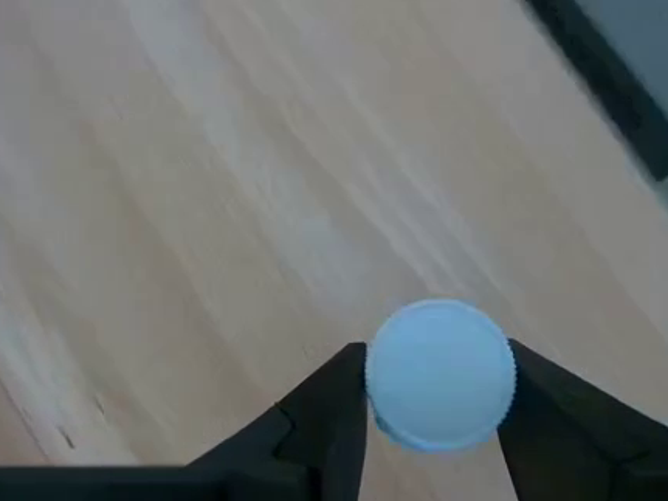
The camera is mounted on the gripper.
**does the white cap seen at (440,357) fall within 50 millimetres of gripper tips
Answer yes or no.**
yes

